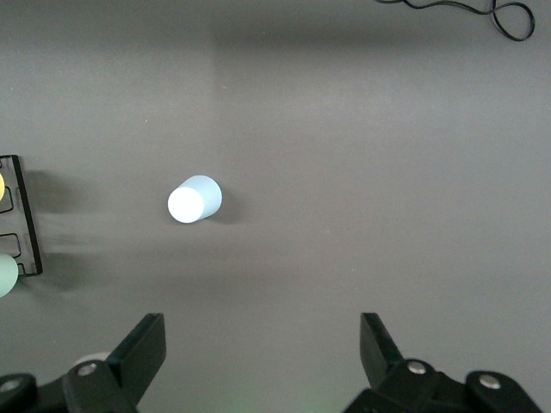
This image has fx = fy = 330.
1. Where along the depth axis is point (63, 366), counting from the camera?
66.6 cm
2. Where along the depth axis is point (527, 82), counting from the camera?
54.9 cm
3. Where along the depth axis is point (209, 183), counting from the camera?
57.0 cm
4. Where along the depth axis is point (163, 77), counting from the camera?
56.3 cm
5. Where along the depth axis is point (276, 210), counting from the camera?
59.7 cm
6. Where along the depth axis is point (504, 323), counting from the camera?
62.4 cm
